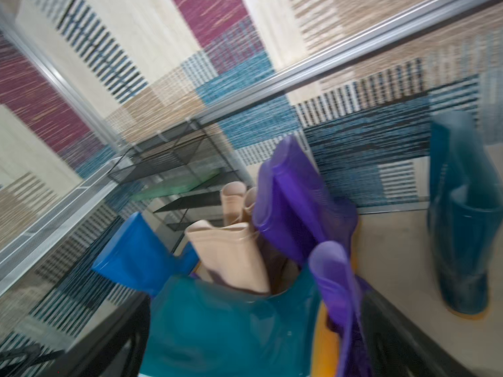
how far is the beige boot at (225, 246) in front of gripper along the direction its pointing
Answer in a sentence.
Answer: The fingertips would draw even with the beige boot at (225, 246) after a forward move of 8.0 inches.
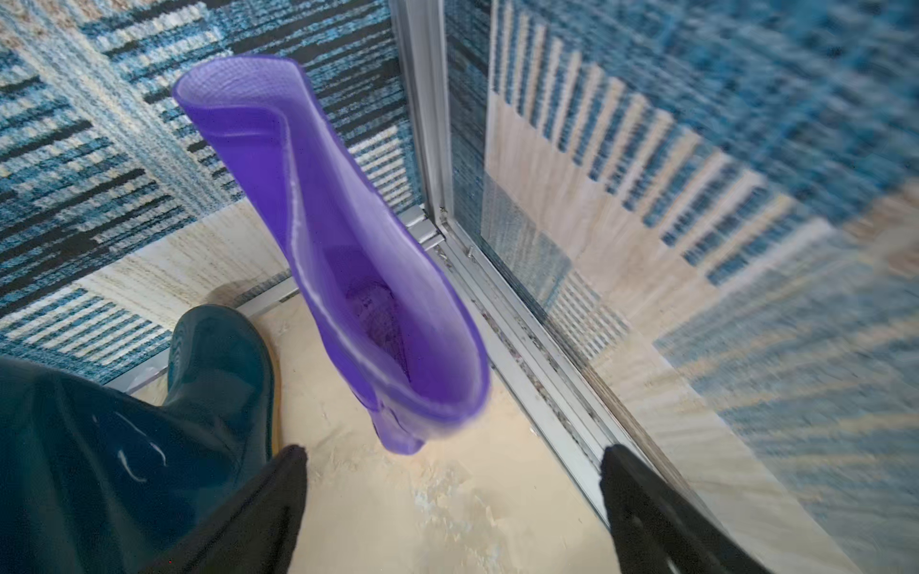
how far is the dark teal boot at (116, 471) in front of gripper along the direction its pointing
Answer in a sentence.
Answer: The fingertips would draw even with the dark teal boot at (116, 471) after a forward move of 1.9 inches.
